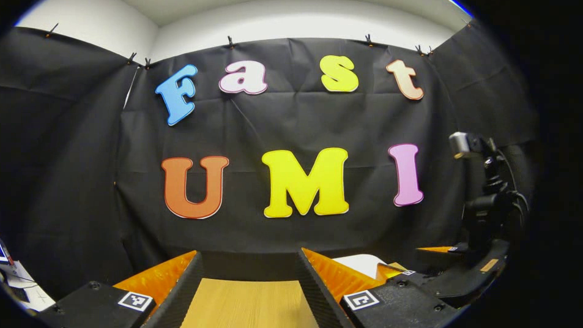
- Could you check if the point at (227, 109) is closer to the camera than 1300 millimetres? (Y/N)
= Y
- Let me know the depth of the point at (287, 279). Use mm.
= 691
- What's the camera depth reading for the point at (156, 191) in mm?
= 652
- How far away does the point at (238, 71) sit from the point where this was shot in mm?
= 771
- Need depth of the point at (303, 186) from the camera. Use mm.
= 747
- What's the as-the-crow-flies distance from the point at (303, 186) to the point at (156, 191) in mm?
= 597
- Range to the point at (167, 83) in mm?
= 712
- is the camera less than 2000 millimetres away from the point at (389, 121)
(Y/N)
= Y
